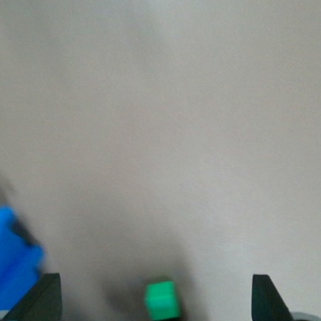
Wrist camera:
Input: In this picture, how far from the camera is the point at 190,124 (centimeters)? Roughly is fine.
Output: 40
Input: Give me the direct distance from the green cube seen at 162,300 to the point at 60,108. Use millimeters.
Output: 268
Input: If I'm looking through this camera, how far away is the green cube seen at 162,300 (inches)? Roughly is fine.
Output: 16
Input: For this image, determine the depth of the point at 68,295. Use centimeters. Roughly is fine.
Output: 44
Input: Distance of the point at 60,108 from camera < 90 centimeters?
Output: yes
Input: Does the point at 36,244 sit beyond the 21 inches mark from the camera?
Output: no
